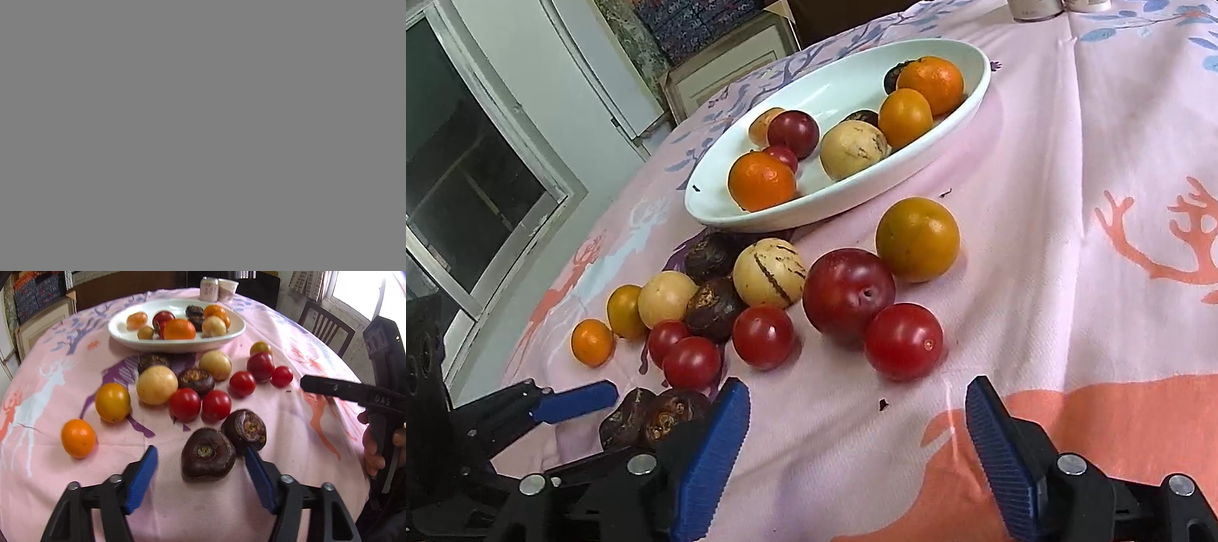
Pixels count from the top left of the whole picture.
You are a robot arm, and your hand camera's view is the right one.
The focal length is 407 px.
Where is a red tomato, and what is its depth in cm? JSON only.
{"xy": [904, 340], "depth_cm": 14.2}
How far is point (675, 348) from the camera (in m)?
0.195
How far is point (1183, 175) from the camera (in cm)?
14.8
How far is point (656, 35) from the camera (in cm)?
135.8
